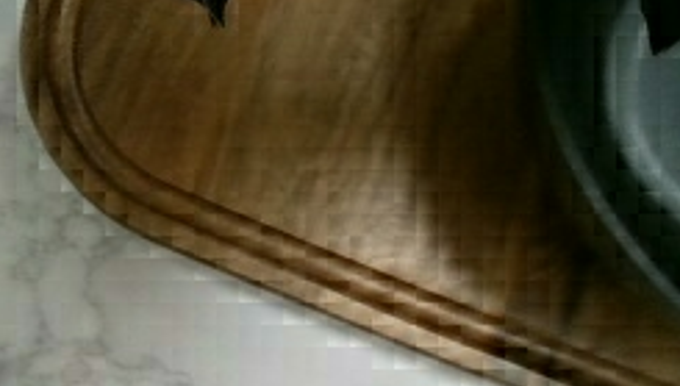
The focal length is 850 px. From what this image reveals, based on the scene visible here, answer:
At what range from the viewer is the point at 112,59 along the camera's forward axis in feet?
0.762

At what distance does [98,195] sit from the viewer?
0.740 feet

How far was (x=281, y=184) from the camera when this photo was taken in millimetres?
231

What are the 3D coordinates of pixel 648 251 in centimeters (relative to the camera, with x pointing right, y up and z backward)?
(7.8, -1.5, -22.8)

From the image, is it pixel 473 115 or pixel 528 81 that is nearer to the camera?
pixel 528 81

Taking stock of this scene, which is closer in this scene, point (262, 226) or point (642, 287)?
point (642, 287)

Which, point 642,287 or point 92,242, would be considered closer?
point 642,287

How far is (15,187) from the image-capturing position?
24.1 cm

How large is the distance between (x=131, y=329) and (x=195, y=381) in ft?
0.076

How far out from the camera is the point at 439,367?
24.2 cm

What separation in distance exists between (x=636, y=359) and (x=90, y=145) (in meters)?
0.155

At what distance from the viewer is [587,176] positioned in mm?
168

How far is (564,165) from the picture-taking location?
0.573 ft

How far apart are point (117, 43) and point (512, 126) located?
11.1 cm

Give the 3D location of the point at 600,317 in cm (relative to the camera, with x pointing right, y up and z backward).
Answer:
(6.8, -3.3, -23.3)

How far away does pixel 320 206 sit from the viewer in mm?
231

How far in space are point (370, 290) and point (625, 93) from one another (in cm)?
8.6

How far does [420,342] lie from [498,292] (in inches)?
0.98

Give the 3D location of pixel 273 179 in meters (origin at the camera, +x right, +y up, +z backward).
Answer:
(-0.018, 0.004, -0.231)

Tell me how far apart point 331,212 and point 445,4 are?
6.7 centimetres

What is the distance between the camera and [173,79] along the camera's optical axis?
0.764ft
